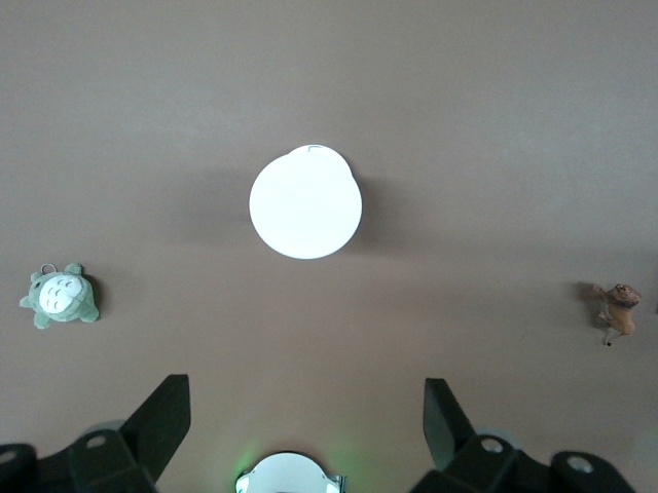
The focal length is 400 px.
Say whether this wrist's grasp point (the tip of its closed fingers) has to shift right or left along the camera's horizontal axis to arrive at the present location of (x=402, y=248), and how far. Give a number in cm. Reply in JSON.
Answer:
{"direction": "right", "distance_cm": 12.3}

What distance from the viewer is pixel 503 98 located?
0.599 metres

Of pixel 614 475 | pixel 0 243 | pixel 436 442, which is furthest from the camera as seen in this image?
pixel 0 243

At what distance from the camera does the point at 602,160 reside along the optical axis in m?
0.616

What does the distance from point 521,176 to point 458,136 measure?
12.0 centimetres

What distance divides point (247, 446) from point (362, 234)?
1.423 feet

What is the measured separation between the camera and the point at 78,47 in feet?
1.924

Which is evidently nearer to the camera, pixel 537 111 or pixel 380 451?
pixel 537 111

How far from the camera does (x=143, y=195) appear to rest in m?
0.627

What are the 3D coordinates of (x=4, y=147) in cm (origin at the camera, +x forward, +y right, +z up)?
(61.3, -50.8, 16.1)

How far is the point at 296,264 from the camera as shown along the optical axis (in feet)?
2.125

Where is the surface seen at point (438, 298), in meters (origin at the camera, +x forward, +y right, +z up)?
(0.657, 0.175, -0.078)

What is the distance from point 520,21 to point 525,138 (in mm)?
168

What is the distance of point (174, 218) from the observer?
0.634 meters

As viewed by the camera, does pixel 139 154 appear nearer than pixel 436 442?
No

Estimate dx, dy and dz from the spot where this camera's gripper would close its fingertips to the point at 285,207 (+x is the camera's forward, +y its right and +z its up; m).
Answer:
(0.247, -0.038, 0.106)

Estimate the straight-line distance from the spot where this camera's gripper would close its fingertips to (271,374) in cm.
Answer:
54.9

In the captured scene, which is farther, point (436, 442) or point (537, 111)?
point (537, 111)

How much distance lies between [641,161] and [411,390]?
51.9 centimetres

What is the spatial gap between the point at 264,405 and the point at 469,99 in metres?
0.605

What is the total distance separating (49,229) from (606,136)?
35.02 inches

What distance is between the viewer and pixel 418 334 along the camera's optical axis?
2.195 ft

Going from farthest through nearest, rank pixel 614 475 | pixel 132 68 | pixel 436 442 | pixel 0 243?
pixel 0 243
pixel 132 68
pixel 436 442
pixel 614 475

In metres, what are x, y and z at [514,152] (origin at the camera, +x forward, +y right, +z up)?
(0.614, 0.283, 0.153)

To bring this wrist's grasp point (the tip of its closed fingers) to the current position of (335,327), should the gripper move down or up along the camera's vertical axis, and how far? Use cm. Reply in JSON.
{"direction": "down", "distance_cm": 6.5}

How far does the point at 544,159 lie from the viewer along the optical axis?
0.616 metres

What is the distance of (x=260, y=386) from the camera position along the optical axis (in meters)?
0.689
